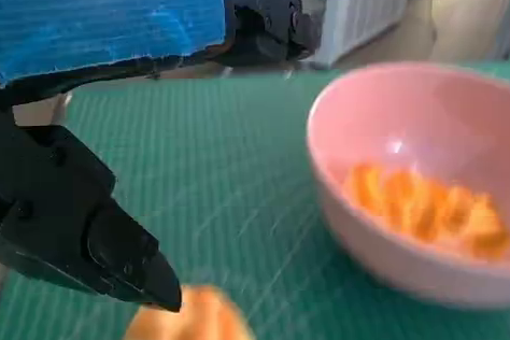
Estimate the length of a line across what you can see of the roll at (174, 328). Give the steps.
True size: about 6.8 cm
Edge pixels: (127, 328), (249, 328)
Size in the image = 249 - 127 = 122 px
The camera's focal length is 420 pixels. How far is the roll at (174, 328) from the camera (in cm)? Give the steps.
Depth = focal length * true size / size in the image = 420 * 6.8 / 122 = 23.4 cm
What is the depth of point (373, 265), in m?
0.244
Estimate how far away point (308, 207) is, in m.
0.346
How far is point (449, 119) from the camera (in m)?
0.342
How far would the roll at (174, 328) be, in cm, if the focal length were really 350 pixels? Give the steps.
Depth = focal length * true size / size in the image = 350 * 6.8 / 122 = 19.5 cm
